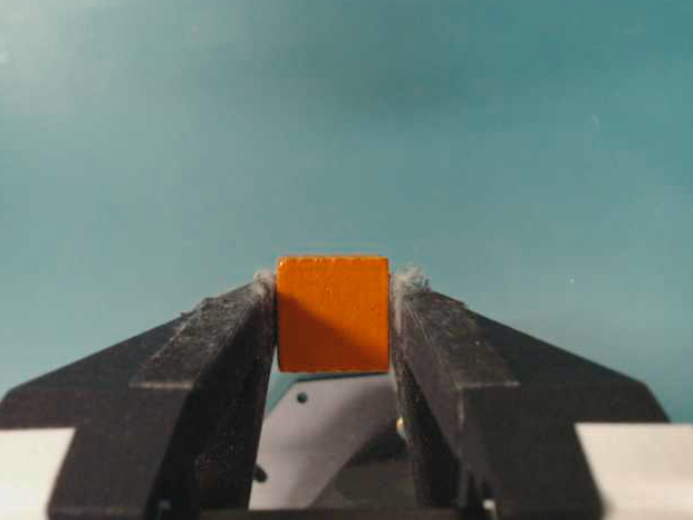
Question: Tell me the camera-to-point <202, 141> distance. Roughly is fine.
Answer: 0.33 m

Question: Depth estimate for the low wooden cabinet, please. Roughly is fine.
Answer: Low wooden cabinet not found

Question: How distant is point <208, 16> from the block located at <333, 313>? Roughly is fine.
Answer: 0.22 m

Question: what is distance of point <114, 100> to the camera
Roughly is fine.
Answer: 0.33 m

